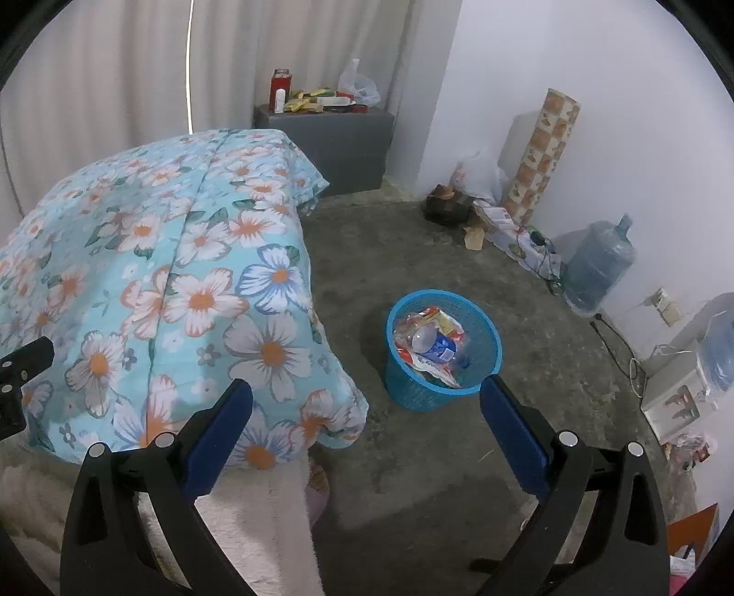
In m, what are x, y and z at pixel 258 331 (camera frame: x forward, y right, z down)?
(0.187, -0.073, 0.019)

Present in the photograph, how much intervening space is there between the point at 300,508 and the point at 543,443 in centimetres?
21.3

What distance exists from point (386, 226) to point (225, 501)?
44.34 inches

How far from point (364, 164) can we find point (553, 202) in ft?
3.208

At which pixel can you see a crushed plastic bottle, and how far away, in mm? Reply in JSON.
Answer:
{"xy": [434, 345], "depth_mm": 579}

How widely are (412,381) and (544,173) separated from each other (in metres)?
1.190

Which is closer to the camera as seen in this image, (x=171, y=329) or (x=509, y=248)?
(x=171, y=329)

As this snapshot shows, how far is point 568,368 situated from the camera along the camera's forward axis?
0.800m

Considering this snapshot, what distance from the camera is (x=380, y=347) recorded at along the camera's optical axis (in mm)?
771

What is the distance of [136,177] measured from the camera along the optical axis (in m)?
0.299

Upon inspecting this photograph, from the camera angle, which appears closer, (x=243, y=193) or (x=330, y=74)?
(x=243, y=193)

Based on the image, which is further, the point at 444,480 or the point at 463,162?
the point at 463,162

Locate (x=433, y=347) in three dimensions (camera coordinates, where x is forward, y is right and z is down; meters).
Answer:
(0.577, 0.147, 0.092)

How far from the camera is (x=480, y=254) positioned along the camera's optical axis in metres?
1.130

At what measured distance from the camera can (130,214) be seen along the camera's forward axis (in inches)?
9.34

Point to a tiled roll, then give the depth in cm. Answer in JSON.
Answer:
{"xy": [542, 156], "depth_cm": 96.3}

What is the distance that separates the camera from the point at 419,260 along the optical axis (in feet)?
3.387

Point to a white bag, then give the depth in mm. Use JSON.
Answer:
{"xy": [477, 177], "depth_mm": 1243}

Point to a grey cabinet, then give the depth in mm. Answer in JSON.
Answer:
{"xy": [330, 142], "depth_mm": 1015}

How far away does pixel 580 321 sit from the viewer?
0.970 meters

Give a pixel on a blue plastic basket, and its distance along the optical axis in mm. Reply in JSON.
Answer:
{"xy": [443, 392], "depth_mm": 482}

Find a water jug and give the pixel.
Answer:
(597, 266)

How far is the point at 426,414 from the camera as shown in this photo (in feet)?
2.168
